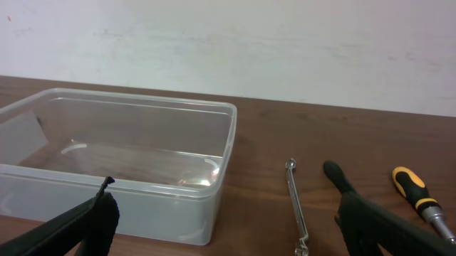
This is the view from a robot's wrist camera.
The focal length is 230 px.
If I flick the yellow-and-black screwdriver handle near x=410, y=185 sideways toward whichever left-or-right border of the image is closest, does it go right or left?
right
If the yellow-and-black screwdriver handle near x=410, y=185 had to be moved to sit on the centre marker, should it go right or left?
left
